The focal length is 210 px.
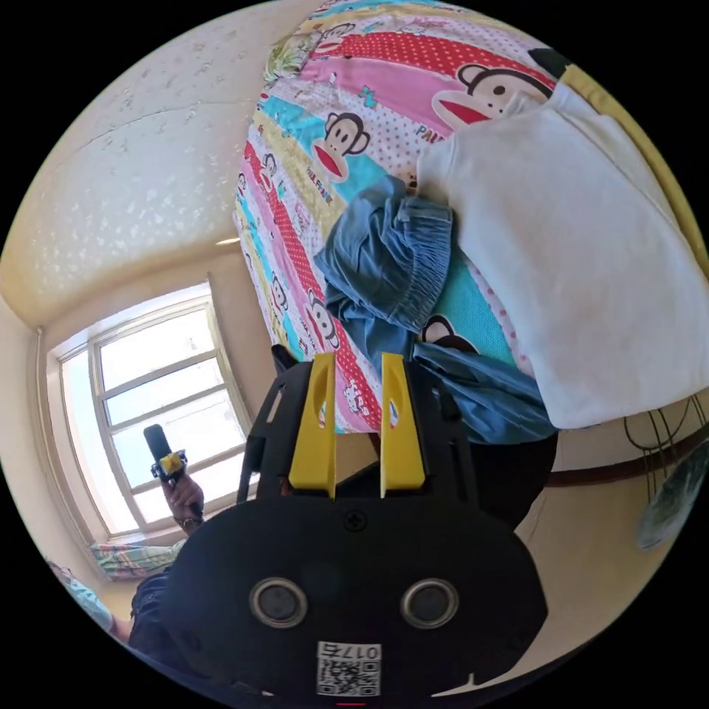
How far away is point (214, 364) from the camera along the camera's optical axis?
1372 mm

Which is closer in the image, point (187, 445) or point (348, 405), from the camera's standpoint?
point (348, 405)

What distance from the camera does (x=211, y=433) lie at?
1.266 m

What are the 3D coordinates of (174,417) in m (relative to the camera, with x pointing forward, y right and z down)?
(1.164, -1.301, 0.411)

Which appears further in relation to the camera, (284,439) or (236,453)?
(236,453)

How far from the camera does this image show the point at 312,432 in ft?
0.244

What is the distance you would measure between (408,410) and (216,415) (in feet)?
5.365

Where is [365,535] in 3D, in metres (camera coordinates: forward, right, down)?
(0.041, 0.003, 0.043)

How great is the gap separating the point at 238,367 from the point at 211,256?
909mm

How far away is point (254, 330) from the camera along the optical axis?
54.09 inches

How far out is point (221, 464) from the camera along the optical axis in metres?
1.222

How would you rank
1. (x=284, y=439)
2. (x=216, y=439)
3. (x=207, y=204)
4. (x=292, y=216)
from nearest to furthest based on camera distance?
(x=284, y=439), (x=292, y=216), (x=207, y=204), (x=216, y=439)

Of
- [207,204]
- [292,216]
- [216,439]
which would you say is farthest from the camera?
[216,439]

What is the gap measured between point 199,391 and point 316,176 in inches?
59.89

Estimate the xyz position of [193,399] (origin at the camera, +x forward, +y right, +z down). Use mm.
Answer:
(1239, -1153, 278)

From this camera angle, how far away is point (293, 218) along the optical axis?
50.6 centimetres

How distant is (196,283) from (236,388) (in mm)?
848

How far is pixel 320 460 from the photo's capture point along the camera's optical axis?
0.066m

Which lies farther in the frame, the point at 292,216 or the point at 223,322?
the point at 223,322

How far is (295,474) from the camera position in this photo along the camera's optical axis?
0.200 ft

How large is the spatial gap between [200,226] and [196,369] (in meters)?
1.040

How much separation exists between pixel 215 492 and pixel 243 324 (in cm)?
125.9

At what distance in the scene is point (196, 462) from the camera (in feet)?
3.821
